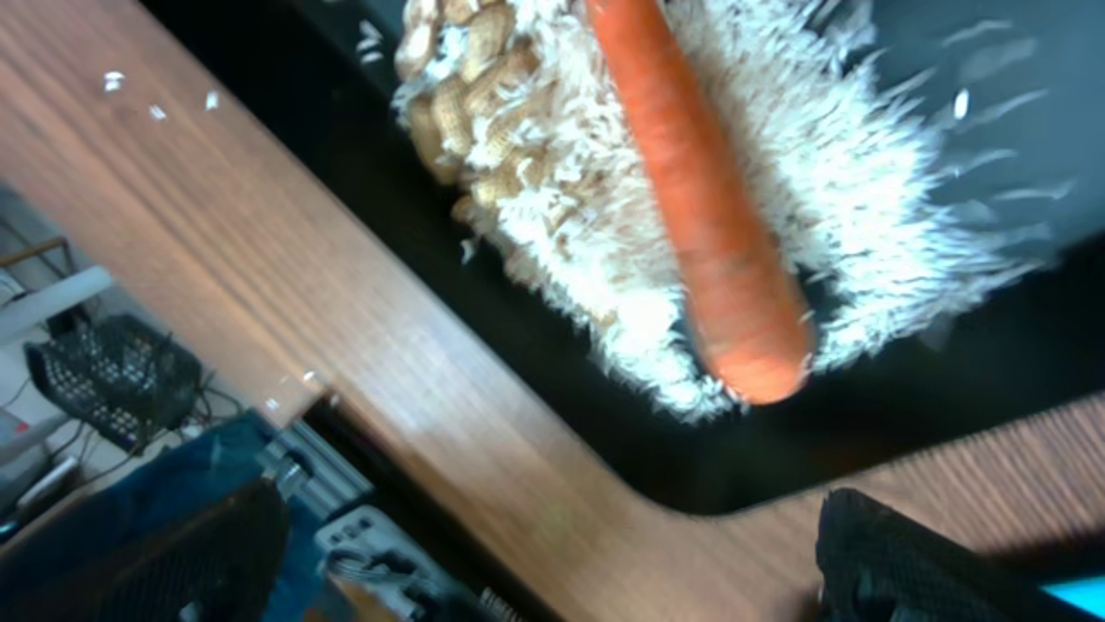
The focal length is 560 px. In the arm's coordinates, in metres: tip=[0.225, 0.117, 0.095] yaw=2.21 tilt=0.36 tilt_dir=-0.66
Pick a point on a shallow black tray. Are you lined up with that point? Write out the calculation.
Shallow black tray: at (1019, 363)
Where the gripper would land: (657, 273)
Error right in the picture ≈ 0.088 m
Error up in the picture ≈ 0.002 m
Picture right, in the arm's axes = (cos(yaw), sin(yaw)) = (cos(2.21), sin(2.21)) = (-0.597, 0.803)
Picture up, in the arm's axes = (-sin(yaw), cos(yaw)) = (-0.803, -0.597)
Move = error right × picture right + error up × picture up = 0.088 × (-0.597, 0.803) + 0.002 × (-0.803, -0.597) = (-0.054, 0.069) m
Goal = tip + move = (0.225, 0.117) + (-0.054, 0.069) = (0.171, 0.186) m
Distance to move = √((-0.054)² + 0.069²) = 0.088 m
Lined up (within 0.02 m)? 0.088 ≥ 0.02, so no
